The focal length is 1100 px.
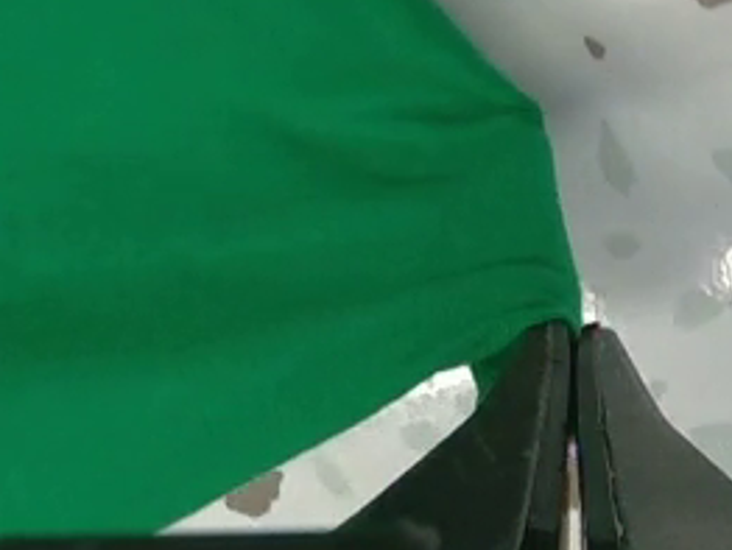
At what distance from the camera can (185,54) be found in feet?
0.824

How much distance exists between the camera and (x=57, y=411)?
0.966ft

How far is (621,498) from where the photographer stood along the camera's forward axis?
3.39 inches

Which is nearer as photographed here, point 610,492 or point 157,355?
point 610,492

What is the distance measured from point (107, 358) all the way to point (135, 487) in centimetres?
3.5

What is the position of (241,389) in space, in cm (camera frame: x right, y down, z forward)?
(-2.8, 2.7, 27.3)

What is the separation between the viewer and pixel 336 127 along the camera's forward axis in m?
0.242

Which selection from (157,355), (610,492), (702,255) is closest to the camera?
(610,492)

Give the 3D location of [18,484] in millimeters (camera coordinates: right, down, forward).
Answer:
(-87, 53, 306)

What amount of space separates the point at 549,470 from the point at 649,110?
0.135m

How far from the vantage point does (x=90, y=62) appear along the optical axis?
0.857ft

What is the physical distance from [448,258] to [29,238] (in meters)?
0.104

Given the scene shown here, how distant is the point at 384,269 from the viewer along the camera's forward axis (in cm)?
24.8

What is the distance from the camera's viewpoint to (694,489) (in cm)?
8.7

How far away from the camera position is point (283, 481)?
0.280 meters

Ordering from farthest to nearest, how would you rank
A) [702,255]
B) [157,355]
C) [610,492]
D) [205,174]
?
[157,355], [205,174], [702,255], [610,492]

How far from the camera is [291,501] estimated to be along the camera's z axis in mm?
281

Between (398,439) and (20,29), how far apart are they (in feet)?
0.417

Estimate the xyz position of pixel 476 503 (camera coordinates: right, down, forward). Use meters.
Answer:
(0.009, 0.018, 0.087)

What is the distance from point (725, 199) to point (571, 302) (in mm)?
40

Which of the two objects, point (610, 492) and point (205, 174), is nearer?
point (610, 492)

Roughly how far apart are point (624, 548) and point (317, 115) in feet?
0.584
